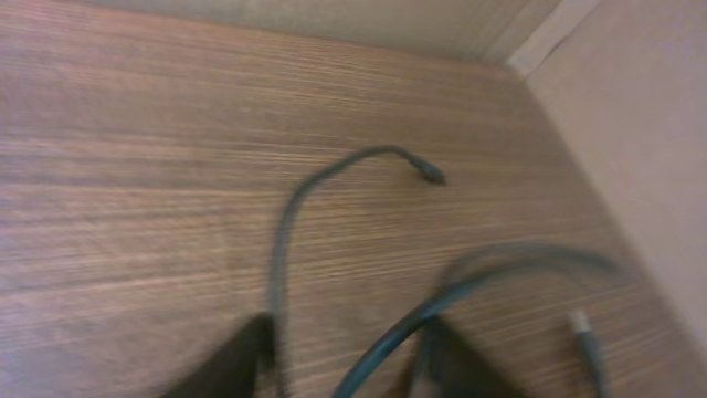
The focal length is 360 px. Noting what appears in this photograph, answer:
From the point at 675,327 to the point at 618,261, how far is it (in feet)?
0.191

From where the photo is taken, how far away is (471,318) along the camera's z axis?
0.659 feet

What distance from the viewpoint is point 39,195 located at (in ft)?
0.506

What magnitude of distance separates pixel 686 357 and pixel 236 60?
14.97 inches

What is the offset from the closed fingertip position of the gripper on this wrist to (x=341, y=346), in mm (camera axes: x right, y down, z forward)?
(-4, 34, 70)

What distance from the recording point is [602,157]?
298 mm

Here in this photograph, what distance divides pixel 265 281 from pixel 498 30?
29.9 centimetres

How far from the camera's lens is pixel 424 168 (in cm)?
25.4

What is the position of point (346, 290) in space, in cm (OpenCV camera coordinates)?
(-0.2, 4.7, 18.1)

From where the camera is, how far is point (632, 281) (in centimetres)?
27.8

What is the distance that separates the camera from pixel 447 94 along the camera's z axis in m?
0.315

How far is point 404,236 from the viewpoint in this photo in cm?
21.4

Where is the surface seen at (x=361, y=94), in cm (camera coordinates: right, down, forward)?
(0.9, -7.8, 27.1)

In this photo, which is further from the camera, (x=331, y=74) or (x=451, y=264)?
(x=331, y=74)

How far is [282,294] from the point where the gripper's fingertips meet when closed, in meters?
0.081

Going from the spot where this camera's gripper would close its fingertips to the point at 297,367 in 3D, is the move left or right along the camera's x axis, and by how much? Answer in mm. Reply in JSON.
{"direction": "left", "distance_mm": 22}

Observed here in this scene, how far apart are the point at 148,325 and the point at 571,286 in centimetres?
26.2

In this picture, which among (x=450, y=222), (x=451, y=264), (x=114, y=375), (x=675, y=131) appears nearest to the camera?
(x=114, y=375)

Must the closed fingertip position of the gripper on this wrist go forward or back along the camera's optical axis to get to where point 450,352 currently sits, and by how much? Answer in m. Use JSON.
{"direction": "back", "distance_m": 0.024}

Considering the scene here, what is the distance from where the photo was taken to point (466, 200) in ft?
0.830

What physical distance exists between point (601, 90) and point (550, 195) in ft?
0.307

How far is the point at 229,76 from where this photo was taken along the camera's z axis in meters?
0.230

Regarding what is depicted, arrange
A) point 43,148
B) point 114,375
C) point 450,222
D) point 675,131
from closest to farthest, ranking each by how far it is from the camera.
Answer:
point 114,375 < point 43,148 < point 450,222 < point 675,131

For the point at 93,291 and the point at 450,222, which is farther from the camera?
the point at 450,222

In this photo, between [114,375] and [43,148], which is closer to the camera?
[114,375]

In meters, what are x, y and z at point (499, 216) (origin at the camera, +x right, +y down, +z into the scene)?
(0.108, 0.013, 0.258)

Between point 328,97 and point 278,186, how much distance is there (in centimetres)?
8.7
